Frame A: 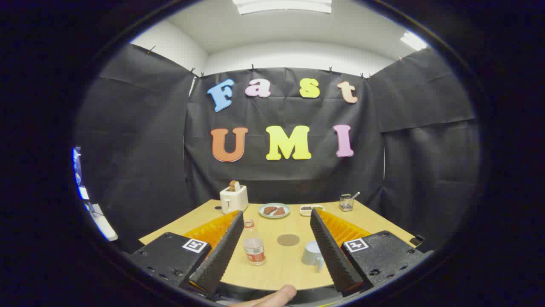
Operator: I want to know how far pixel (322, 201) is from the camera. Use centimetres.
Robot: 102.0
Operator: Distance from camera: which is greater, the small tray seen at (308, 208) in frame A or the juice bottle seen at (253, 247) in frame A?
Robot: small tray
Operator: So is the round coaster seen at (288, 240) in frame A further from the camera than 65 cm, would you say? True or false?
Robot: False.
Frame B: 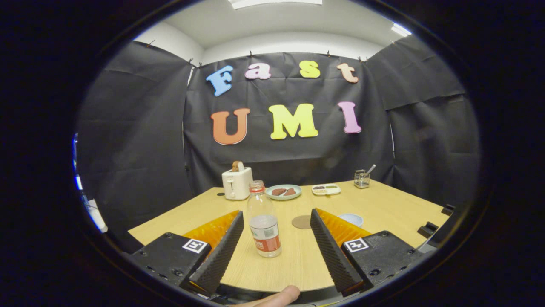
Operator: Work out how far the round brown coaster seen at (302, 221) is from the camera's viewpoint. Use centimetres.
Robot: 42.0
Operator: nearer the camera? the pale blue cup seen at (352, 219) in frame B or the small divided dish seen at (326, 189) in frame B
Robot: pale blue cup
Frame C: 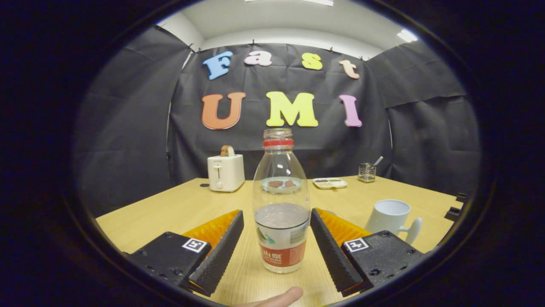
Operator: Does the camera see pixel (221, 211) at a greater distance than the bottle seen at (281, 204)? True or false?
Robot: True.
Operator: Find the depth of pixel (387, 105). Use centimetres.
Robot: 86.7
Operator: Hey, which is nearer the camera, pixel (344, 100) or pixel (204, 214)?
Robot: pixel (204, 214)
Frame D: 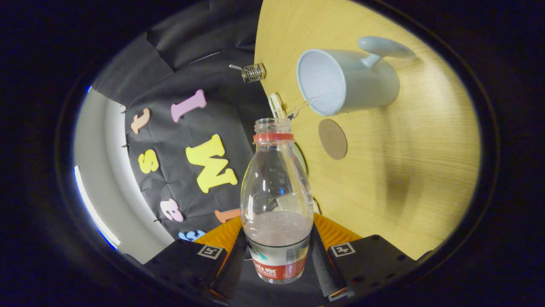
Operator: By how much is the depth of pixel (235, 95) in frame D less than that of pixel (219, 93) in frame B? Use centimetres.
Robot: 27.6
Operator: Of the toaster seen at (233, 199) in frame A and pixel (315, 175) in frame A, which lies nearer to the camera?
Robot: toaster seen at (233, 199) in frame A
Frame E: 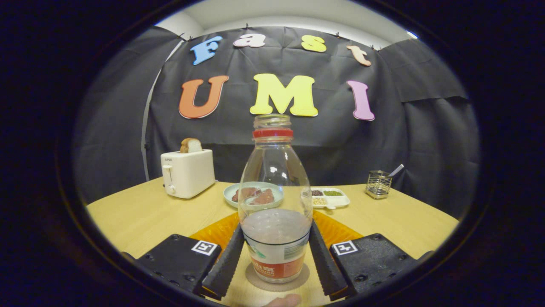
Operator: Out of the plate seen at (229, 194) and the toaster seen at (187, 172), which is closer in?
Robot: toaster
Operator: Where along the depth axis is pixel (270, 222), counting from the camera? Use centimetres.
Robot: 8.4
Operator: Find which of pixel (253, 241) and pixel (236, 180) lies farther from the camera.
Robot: pixel (236, 180)
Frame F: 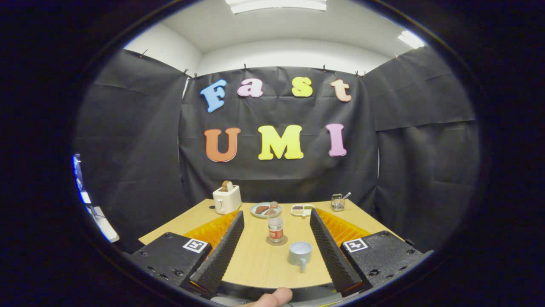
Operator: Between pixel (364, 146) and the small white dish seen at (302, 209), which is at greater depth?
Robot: pixel (364, 146)
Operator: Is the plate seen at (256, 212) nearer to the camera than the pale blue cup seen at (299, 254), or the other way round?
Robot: pale blue cup
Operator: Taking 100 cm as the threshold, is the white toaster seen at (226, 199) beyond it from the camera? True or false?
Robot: False.
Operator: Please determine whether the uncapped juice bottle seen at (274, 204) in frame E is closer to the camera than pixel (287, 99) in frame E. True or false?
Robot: True.
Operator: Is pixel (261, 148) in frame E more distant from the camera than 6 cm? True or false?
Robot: True.
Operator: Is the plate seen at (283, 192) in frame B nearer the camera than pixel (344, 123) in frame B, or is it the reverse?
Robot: plate seen at (283, 192) in frame B
